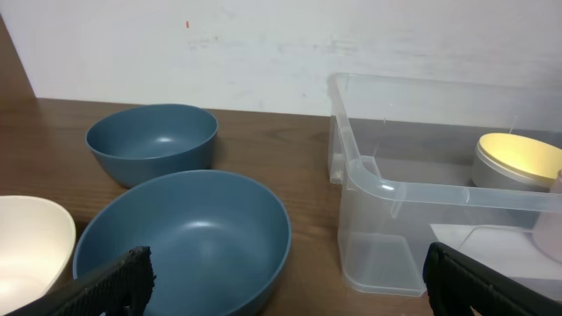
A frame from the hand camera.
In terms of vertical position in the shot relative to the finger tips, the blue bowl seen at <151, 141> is further up.
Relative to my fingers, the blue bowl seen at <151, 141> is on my left.
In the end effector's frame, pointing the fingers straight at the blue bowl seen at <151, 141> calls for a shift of 21.4 centimetres left and 10.6 centimetres down.
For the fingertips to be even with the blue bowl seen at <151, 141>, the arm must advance 35.5 centimetres.
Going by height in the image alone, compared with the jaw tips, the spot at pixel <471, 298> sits lower.
